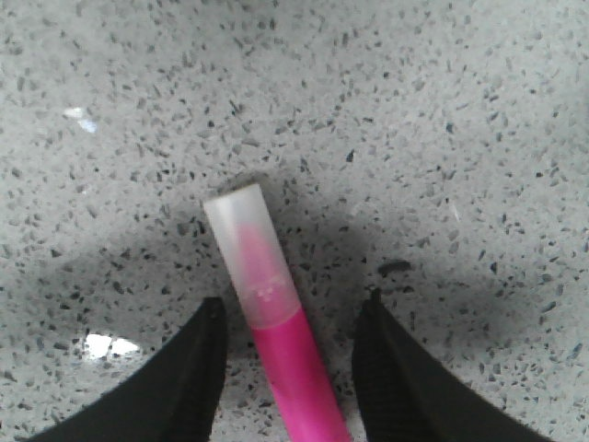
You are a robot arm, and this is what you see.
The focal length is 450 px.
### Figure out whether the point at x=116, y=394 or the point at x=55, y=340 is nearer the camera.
the point at x=116, y=394

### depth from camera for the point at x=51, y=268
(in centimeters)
11.8cm

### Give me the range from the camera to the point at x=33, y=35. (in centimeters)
11.3cm

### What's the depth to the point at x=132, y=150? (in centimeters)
11.8cm

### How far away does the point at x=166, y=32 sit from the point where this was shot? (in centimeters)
11.6cm

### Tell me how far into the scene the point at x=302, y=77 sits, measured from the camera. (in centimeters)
12.1cm

